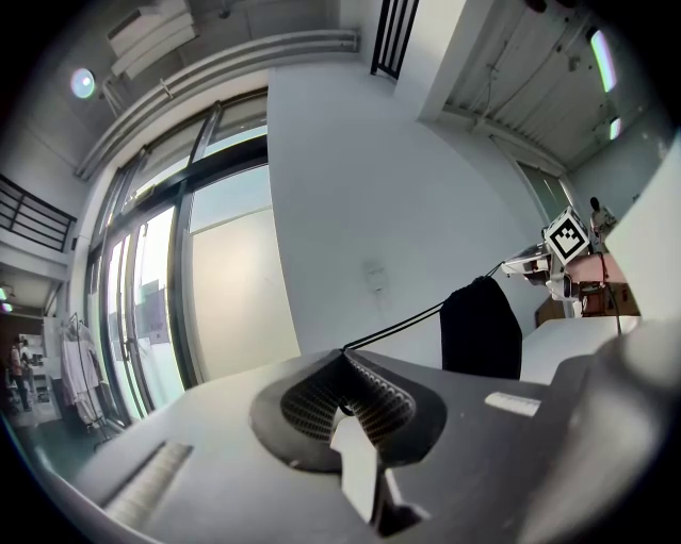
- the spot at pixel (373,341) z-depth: 614 mm
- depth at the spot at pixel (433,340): 621 mm
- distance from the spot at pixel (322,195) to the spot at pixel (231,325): 1005 mm
